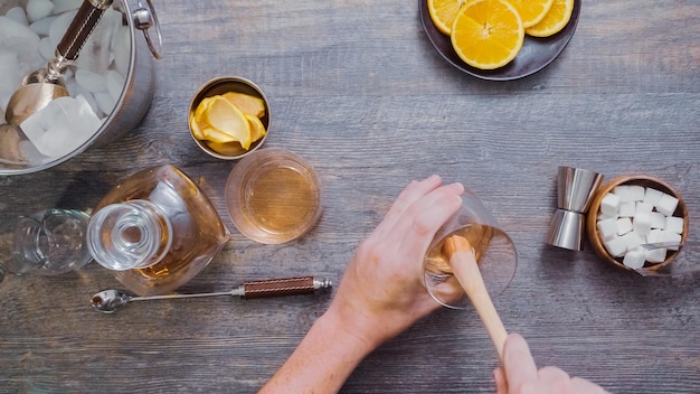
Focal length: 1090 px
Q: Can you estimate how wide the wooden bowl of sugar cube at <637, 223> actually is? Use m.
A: The breadth of the wooden bowl of sugar cube at <637, 223> is about 0.097 m.
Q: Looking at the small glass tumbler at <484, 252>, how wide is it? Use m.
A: Width-wise, the small glass tumbler at <484, 252> comes in at 0.079 m.
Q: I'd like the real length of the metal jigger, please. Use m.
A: In real life, the metal jigger is about 0.078 m long.
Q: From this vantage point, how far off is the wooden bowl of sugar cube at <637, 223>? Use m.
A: Looking through the camera, the wooden bowl of sugar cube at <637, 223> is about 1.048 m away.
